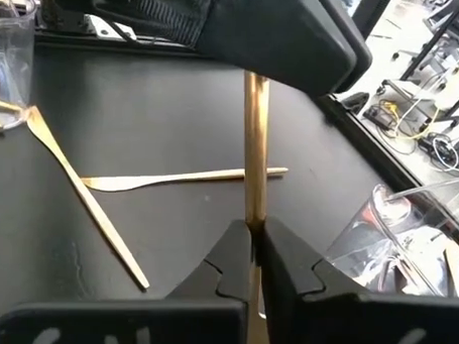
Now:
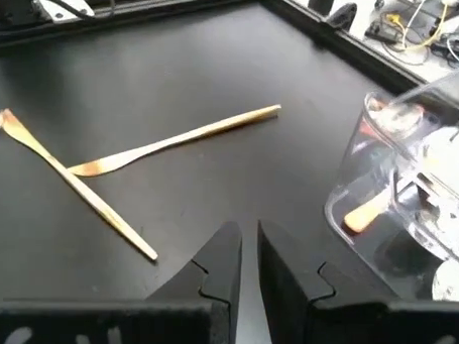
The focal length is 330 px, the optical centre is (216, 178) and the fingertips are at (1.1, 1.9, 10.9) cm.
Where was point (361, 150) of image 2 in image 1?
[354, 229]
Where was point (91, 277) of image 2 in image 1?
[81, 291]
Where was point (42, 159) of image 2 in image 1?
[58, 163]
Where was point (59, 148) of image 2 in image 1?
[74, 156]
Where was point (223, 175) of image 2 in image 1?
[222, 220]
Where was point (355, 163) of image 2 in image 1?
[347, 239]
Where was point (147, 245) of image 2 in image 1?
[140, 270]
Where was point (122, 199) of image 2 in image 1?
[125, 220]
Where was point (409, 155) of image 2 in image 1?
[396, 243]
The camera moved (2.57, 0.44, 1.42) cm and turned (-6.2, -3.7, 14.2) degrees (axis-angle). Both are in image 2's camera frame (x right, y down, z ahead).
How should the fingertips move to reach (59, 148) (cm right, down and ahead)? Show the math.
Same point in image 1: (74, 156)
Lens distortion: small
Without the rotation = (74, 156) rotated by (6.2, 3.7, -14.2) degrees = (92, 154)
Parallax in x = 92 − 59 = 33 px
Pixels from centre = 92 − 216 = -124 px
Depth = (focal length × move right − pixels from centre × move ahead) ÷ parallax = (330 × 2.57 − (-124) × 1.42) ÷ 33 = (848.1 − (-176.08)) ÷ 33 = 1024.18 ÷ 33 = 31.0 cm
Right of the camera ≈ -14.9 cm
Down from the camera ≈ -2.8 cm
From the fingertips = (right, down, depth) − fingertips = (-14.9, -2.8, 31.0) − (1.1, 1.9, 10.9) = (-16.0, -4.7, 20.1) cm
Between the fingers? no
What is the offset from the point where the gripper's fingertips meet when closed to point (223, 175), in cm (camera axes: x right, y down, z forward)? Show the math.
Same point in image 1: (222, 220)
Lens distortion: small
Without the rotation = (222, 220) rotated by (6.2, 3.7, -14.2) degrees = (249, 179)
Parallax in x = 249 − 223 = 26 px
Pixels from centre = 249 − 216 = 33 px
Depth = (focal length × move right − pixels from centre × move ahead) ÷ parallax = (330 × 2.57 − 33 × 1.42) ÷ 26 = (848.1 − 46.86) ÷ 26 = 801.24 ÷ 26 = 30.8 cm
Right of the camera = (x − centre x) × depth ÷ focal length = (223 − 216) × 30.8 ÷ 330 = 0.7 cm
Down from the camera = (y − centre y) × depth ÷ focal length = (175 − 178) × 30.8 ÷ 330 = -0.3 cm
From the fingertips = (right, down, depth) − fingertips = (0.7, -0.3, 30.8) − (1.1, 1.9, 10.9) = (-0.4, -2.2, 19.9) cm
Between the fingers? no
